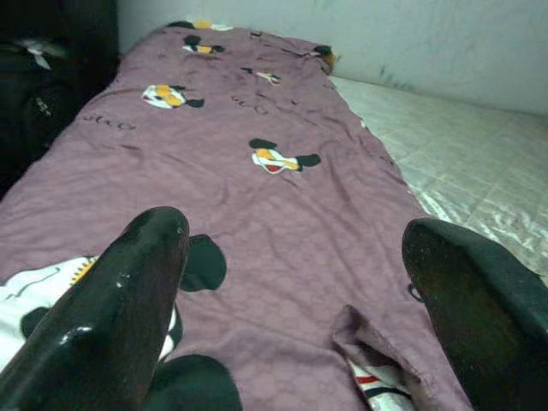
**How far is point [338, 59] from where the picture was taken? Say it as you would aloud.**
one thousand three hundred fifteen millimetres

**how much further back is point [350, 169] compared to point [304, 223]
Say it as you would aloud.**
one hundred sixty-five millimetres

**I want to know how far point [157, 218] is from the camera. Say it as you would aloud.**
ninety millimetres

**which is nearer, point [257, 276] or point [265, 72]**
point [257, 276]

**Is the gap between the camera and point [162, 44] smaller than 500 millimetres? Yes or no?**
no

